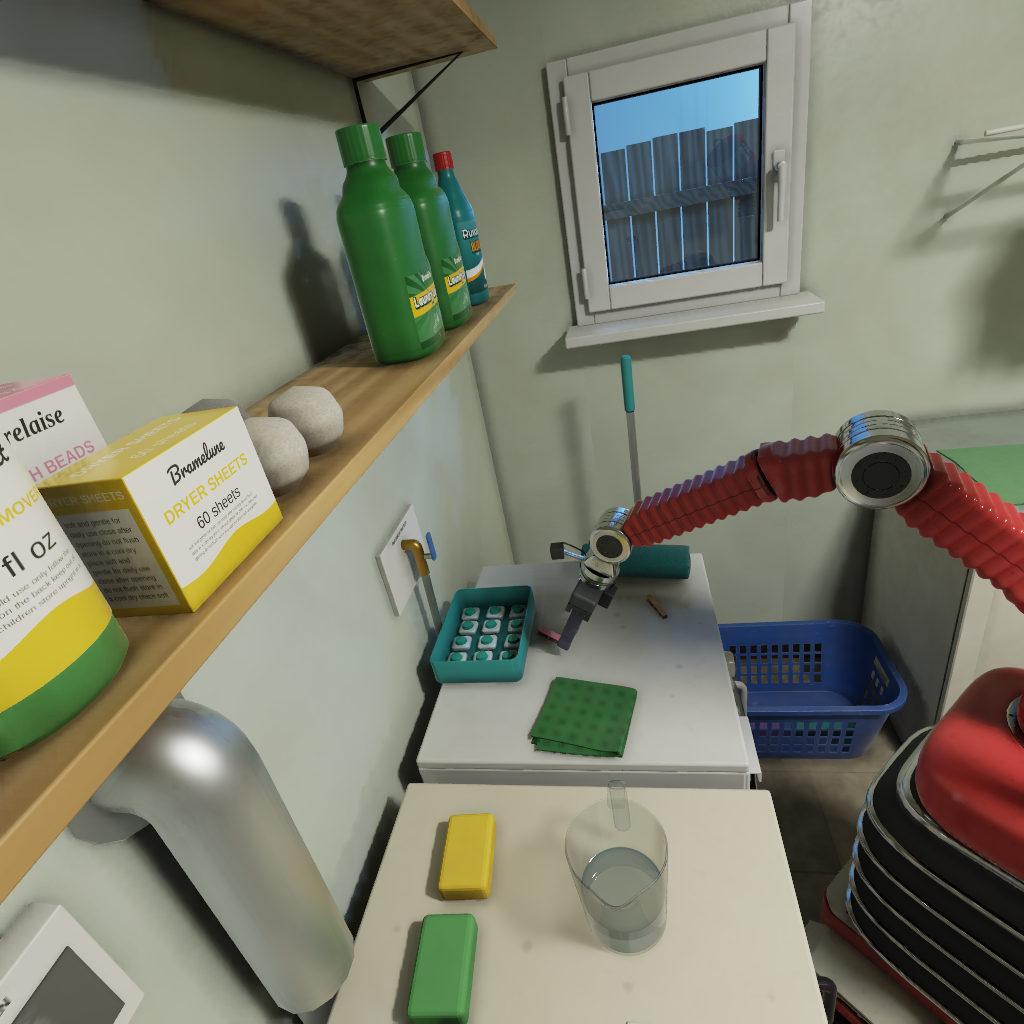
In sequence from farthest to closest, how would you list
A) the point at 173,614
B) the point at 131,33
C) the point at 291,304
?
the point at 291,304 > the point at 131,33 > the point at 173,614

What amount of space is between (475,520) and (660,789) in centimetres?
98.8

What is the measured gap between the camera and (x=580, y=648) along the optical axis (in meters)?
1.209

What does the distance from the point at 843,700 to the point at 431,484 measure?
159.6 centimetres

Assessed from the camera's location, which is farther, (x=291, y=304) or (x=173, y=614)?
(x=291, y=304)

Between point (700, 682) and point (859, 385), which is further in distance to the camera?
point (859, 385)

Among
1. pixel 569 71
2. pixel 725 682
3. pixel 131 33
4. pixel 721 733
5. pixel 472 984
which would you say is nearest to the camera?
pixel 131 33

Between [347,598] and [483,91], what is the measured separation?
1.332 m

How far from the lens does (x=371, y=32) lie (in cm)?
90.5

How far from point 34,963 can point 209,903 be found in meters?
0.164

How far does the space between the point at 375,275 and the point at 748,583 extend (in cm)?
176.0

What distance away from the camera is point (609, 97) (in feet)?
4.701

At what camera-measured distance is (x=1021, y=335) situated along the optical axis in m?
1.588

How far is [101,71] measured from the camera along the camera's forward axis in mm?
584

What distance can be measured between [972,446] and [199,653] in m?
1.847

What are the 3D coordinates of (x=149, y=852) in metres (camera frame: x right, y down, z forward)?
(-0.345, 0.324, 0.565)

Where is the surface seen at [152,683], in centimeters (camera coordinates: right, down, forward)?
(-17.8, 8.5, 29.4)

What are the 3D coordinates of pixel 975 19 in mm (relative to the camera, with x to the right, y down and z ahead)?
(1017, -1081, 1302)

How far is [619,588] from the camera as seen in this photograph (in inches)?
53.59

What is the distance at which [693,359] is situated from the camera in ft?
5.730

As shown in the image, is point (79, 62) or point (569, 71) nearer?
point (79, 62)

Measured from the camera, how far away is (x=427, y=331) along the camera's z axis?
2.696 ft

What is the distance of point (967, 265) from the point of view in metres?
1.529
